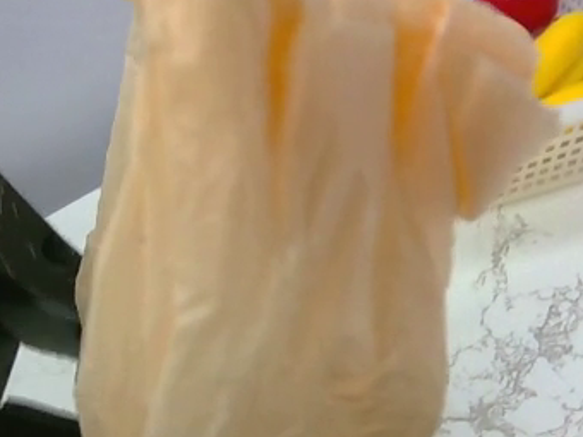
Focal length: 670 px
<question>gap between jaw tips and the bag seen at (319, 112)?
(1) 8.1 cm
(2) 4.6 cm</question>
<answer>1</answer>
